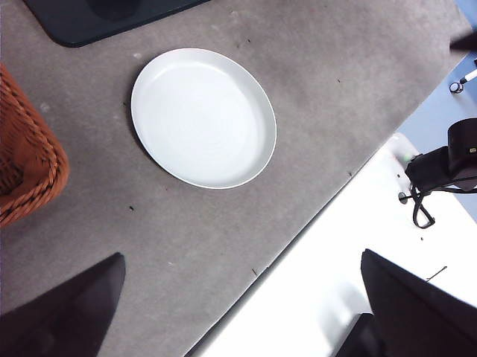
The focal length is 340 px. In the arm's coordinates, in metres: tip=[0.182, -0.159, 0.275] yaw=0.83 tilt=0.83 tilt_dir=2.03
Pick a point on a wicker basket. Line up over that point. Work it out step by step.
Wicker basket: at (33, 161)
Where the gripper would land: (150, 300)
Offset right in the picture ≈ -0.118 m
Offset up in the picture ≈ 0.109 m
Picture right, in the arm's axes = (cos(yaw), sin(yaw)) = (cos(0.83), sin(0.83)) = (0.675, 0.738)
Picture up, in the arm's axes = (-sin(yaw), cos(yaw)) = (-0.738, 0.675)
Move = offset right × picture right + offset up × picture up = -0.118 × (0.675, 0.738) + 0.109 × (-0.738, 0.675) = (-0.160, -0.014) m
New position = tip + move = (0.182, -0.159) + (-0.160, -0.014) = (0.022, -0.173) m
Distance to move = √((-0.160)² + (-0.014)²) = 0.161 m
Already lined up (within 0.02 m)? 0.161 ≥ 0.02, so no
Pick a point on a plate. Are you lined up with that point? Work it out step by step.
Plate: at (203, 111)
Where the gripper would land: (150, 300)
Offset right in the picture ≈ 0.038 m
Offset up in the picture ≈ 0.226 m
Picture right, in the arm's axes = (cos(yaw), sin(yaw)) = (cos(0.83), sin(0.83)) = (0.675, 0.738)
Picture up, in the arm's axes = (-sin(yaw), cos(yaw)) = (-0.738, 0.675)
Move = offset right × picture right + offset up × picture up = 0.038 × (0.675, 0.738) + 0.226 × (-0.738, 0.675) = (-0.141, 0.181) m
New position = tip + move = (0.182, -0.159) + (-0.141, 0.181) = (0.041, 0.022) m
Distance to move = √((-0.141)² + 0.181²) = 0.229 m
Lined up (within 0.02 m)? 0.229 ≥ 0.02, so no
